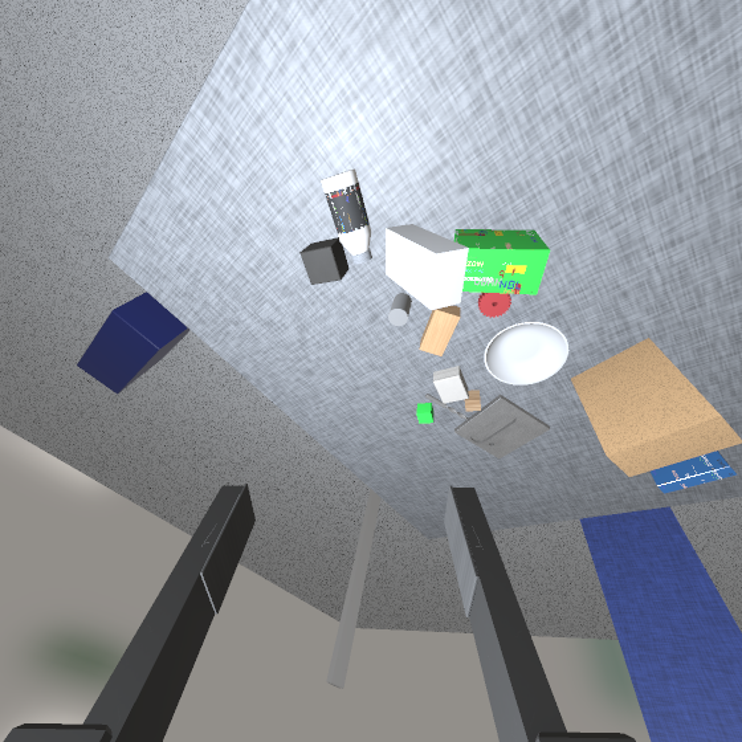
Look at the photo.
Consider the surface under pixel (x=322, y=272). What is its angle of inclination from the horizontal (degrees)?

0

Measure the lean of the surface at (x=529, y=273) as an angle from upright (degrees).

90

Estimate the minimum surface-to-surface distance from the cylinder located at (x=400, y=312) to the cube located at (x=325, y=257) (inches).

3.4

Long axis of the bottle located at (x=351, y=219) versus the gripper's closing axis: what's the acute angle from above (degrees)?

74

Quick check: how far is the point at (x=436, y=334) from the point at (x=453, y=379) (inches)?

3.9

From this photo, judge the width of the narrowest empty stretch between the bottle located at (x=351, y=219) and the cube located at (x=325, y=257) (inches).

0.3

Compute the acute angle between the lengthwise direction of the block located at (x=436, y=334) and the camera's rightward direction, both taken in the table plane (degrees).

77

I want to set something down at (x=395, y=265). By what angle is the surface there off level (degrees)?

56

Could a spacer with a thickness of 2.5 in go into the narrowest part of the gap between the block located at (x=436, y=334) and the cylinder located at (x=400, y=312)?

No

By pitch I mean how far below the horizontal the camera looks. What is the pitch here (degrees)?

50

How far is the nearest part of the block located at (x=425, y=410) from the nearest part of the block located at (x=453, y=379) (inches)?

1.4

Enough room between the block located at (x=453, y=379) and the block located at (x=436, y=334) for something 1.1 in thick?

Yes

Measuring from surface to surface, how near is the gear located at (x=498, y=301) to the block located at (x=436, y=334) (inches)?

1.1

